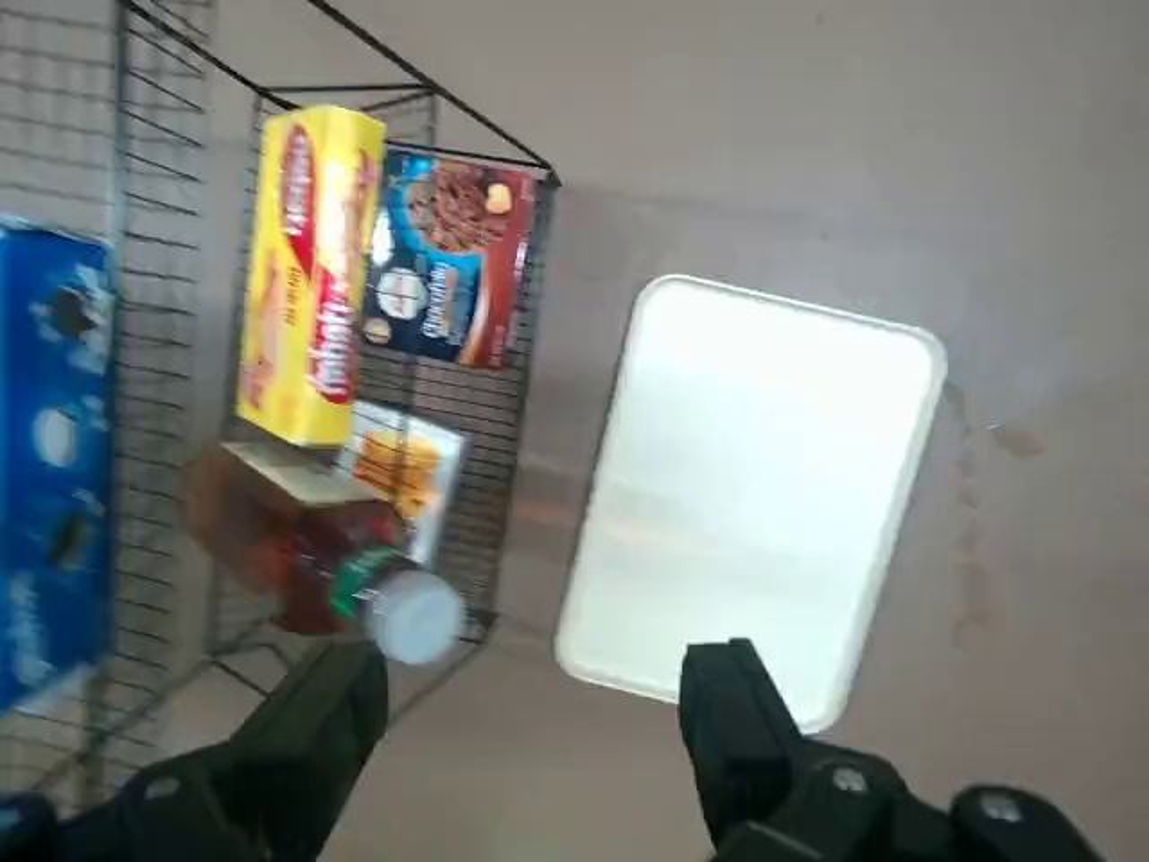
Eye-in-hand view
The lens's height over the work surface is 619 millimetres.
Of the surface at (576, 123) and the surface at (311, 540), the surface at (576, 123) is lower.
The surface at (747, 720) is 513 millimetres above the work surface.
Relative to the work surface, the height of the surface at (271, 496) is 267 millimetres.
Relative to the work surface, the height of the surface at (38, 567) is 386 millimetres.
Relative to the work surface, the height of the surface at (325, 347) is 220 millimetres.
